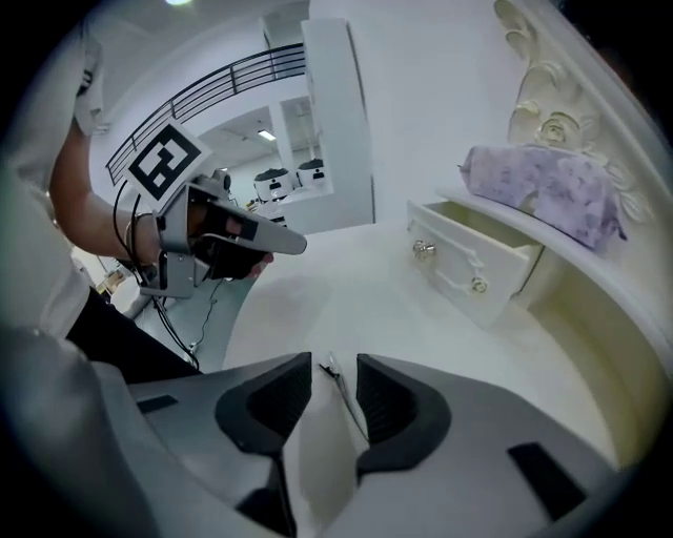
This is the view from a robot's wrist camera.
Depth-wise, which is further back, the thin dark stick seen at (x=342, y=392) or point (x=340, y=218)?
It's point (x=340, y=218).
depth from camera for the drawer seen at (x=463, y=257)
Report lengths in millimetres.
113 mm from the camera.
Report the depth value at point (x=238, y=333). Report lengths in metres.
I'd say 0.159 m.
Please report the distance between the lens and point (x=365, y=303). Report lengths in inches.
6.6 in, roughly.
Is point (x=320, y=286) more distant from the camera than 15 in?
No
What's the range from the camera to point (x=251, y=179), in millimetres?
4436 mm or so.
